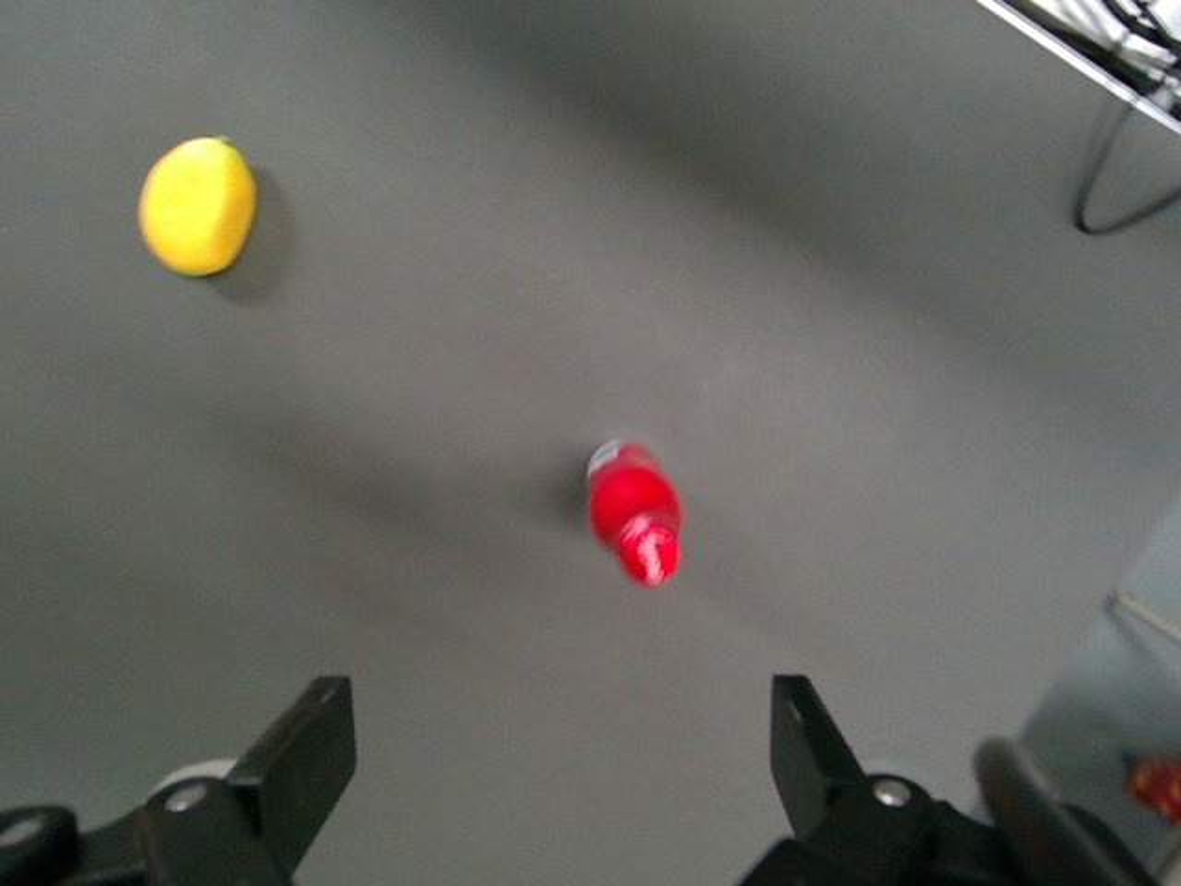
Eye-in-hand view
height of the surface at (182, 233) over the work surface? ~3.9 centimeters.
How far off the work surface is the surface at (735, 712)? ~0.0 centimeters.
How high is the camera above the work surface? ~47.6 centimeters.
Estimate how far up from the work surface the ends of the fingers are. ~33.0 centimeters.
